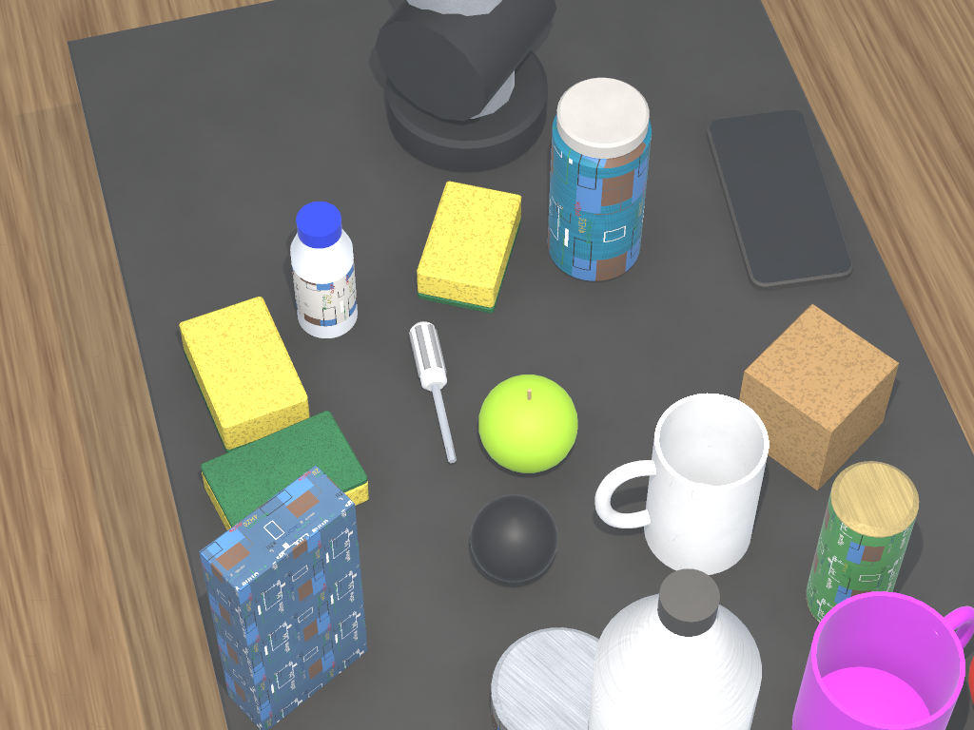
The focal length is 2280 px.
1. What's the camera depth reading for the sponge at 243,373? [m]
1.53 m
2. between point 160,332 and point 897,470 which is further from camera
Point 160,332
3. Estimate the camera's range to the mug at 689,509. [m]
1.42 m
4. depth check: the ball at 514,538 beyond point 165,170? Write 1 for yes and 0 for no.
0
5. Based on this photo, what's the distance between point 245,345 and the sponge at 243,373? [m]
0.02 m
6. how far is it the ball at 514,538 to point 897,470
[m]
0.24 m
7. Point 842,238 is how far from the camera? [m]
1.64 m
